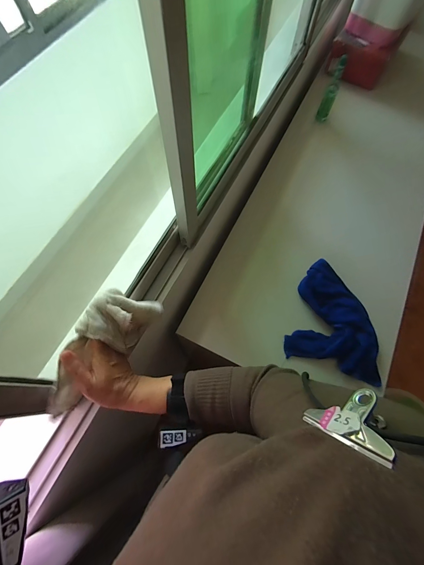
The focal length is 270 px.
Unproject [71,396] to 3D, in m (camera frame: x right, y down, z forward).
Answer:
(-0.199, 0.161, 0.377)

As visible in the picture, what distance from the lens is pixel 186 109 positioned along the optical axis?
1.126ft

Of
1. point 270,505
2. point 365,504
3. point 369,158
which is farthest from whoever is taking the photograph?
point 369,158

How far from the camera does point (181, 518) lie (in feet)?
0.719

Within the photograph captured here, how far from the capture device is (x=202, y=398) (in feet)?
1.269

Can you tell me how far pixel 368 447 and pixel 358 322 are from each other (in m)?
0.532

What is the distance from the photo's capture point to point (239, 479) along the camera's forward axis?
0.204 m

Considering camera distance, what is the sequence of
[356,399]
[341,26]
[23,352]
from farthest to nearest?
[23,352] → [341,26] → [356,399]

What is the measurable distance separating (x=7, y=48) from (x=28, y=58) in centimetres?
7.8

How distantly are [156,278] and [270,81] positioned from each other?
0.898 meters

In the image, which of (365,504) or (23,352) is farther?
(23,352)

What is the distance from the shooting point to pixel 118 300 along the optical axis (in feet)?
1.380

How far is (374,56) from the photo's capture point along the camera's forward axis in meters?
0.973

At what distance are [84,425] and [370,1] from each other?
1490mm

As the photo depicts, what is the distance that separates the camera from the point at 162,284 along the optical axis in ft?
1.940

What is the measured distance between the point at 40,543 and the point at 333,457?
1.591ft

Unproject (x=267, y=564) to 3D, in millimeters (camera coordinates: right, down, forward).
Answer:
(32, 164, 156)

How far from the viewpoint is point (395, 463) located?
156mm

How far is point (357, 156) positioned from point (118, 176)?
1.295 m

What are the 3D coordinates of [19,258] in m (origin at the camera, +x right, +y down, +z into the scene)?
(-1.025, -0.127, 1.421)

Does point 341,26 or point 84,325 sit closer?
point 84,325

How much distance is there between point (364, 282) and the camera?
67.5 centimetres

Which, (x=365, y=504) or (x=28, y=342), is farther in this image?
(x=28, y=342)
